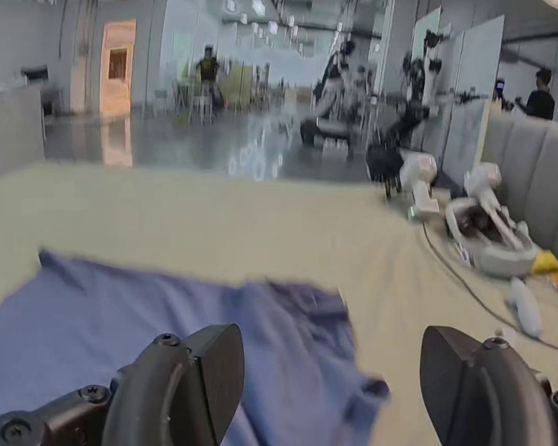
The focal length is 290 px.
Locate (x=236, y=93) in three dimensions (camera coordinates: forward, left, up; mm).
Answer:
(6506, 1098, 3016)

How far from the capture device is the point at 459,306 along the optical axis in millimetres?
444

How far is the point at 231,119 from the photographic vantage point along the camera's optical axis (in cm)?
568.2

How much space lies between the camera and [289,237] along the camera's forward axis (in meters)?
0.661

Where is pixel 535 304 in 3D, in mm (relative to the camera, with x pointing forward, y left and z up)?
(368, -439, -160)

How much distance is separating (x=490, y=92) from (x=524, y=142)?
6.154ft

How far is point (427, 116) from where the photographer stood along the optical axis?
2.341m

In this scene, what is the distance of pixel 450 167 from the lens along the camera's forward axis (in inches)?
111.58

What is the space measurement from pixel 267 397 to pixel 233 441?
70mm

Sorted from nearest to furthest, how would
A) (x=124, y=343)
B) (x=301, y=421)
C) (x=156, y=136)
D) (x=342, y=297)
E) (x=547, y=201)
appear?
(x=301, y=421) < (x=124, y=343) < (x=342, y=297) < (x=547, y=201) < (x=156, y=136)

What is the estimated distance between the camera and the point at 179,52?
6000 mm

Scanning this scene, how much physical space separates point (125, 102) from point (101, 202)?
6886 mm

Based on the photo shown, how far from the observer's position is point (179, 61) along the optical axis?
6071mm

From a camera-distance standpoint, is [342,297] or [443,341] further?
[342,297]

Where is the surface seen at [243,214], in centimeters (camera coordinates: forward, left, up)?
(75.2, 9.2, 2.0)

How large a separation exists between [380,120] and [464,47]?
1754mm

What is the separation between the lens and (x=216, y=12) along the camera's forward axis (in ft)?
18.956

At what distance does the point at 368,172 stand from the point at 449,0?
5.354m

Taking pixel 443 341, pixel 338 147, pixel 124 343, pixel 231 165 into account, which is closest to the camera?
pixel 443 341

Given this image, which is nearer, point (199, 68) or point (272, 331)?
point (272, 331)

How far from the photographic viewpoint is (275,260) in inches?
22.74

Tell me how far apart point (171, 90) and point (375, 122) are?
486.2 cm
